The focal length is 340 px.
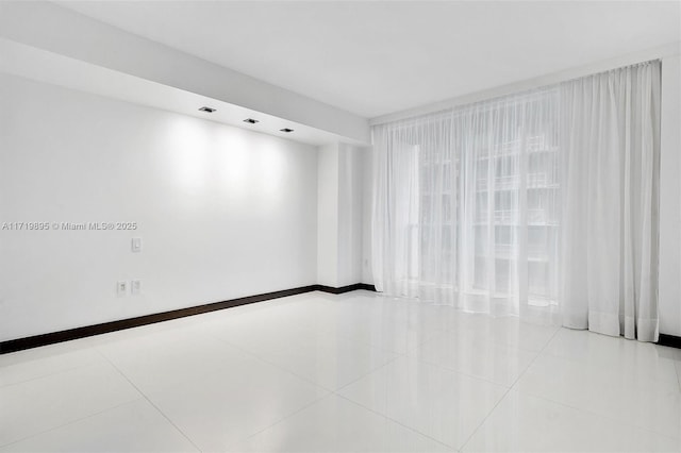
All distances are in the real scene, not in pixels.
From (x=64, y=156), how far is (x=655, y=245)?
5534mm

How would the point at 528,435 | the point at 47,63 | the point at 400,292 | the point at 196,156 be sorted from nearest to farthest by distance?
the point at 528,435 → the point at 47,63 → the point at 196,156 → the point at 400,292

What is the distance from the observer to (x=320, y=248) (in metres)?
5.48

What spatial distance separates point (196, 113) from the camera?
12.7 ft

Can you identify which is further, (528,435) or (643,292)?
(643,292)

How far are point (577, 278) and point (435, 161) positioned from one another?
86.3 inches

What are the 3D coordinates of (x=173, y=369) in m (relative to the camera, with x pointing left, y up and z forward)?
(1.23, -1.05, 2.48)

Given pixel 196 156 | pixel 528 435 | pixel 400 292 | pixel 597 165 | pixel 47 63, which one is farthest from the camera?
pixel 400 292

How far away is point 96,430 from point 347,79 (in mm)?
3688

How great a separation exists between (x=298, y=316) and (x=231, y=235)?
4.57ft

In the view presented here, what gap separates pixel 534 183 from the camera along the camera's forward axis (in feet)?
12.5

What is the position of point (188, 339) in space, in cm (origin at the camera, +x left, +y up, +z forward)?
(141, -105, 314)

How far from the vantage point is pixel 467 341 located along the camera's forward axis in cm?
313

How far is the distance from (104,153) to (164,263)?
1.26 metres

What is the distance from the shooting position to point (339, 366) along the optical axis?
2.57m

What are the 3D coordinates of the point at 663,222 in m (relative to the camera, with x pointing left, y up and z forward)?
(-2.91, 0.03, 3.04)

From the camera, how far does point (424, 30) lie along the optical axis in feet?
9.31

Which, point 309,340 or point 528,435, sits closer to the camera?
point 528,435

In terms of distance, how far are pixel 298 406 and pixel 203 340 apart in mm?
1524

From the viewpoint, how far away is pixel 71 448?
5.27ft

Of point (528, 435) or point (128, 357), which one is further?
point (128, 357)

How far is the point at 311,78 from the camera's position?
3.80m

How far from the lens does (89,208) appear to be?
10.6 ft
